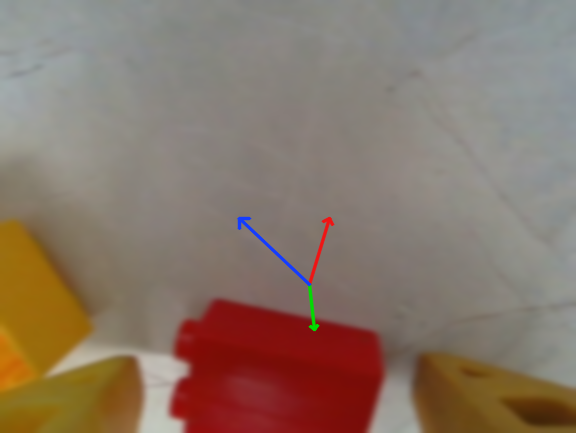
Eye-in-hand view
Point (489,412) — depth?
6.5 centimetres.
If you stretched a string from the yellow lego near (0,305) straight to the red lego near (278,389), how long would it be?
5.7 centimetres.
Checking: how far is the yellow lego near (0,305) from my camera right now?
7.6 centimetres.
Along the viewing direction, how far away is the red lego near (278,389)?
8.1 centimetres.
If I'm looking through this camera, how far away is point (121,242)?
9.3 centimetres.
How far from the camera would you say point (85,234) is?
9.4 centimetres.
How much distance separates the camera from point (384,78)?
7.8 centimetres.
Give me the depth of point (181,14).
7.9 centimetres.
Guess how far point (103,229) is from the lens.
9.3 centimetres.
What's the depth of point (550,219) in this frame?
8.1 centimetres.
